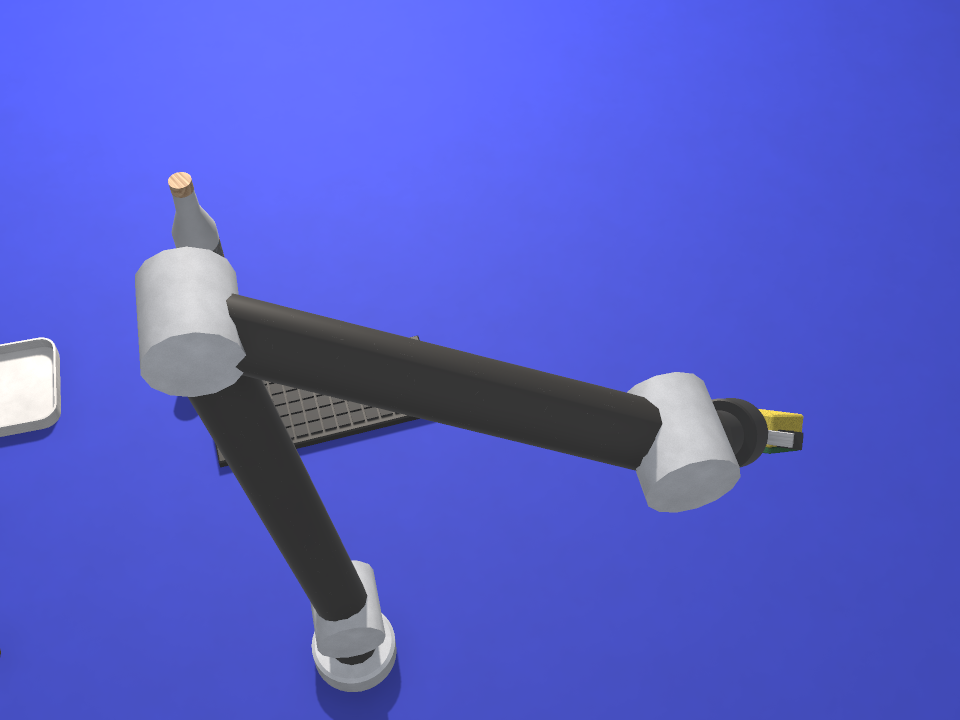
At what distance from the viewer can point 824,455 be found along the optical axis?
59.66 inches

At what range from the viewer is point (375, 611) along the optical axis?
4.039 feet

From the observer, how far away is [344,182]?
181.3 centimetres

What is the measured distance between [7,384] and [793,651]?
1.085 metres

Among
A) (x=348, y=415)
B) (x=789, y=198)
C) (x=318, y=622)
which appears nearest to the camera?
(x=318, y=622)

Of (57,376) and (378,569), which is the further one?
(57,376)

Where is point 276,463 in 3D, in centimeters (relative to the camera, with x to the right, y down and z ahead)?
(-16.8, 8.6, 95.2)

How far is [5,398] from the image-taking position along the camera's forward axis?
5.130 ft

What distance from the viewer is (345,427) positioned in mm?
1524

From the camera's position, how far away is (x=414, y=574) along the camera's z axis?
141.3 centimetres

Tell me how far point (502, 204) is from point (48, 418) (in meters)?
0.732

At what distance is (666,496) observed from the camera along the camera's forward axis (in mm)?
855

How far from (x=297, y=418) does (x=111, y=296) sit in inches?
14.54

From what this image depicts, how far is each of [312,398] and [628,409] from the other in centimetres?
77.7

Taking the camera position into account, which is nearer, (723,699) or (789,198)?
(723,699)

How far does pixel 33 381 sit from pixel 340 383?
919 millimetres

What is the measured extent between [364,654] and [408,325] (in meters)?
0.516

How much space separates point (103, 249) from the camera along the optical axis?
1.729 m

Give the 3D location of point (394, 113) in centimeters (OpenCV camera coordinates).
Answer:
(-14.2, -40.8, 190.9)

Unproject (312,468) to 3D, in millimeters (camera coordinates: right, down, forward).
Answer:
(-218, 141, 1502)

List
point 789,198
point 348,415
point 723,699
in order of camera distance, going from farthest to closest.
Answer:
point 789,198 → point 348,415 → point 723,699

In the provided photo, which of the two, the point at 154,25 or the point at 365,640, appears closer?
the point at 365,640

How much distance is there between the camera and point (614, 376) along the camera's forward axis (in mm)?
1591
